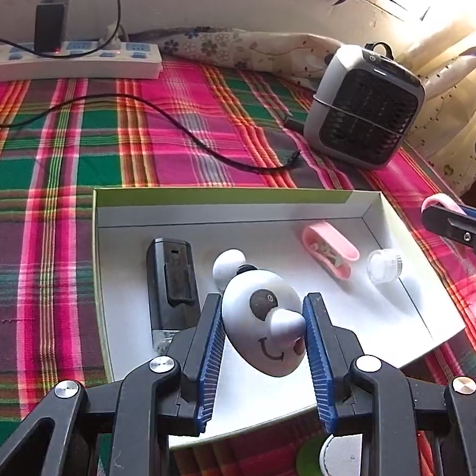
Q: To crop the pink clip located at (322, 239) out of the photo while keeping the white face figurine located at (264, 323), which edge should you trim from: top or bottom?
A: Top.
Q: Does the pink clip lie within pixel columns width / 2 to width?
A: Yes.
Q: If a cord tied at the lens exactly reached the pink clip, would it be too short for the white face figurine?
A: No.
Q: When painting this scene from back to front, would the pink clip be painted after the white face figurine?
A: No.
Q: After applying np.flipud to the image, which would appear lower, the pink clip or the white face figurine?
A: The pink clip.
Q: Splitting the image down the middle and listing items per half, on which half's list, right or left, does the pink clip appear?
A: Right.
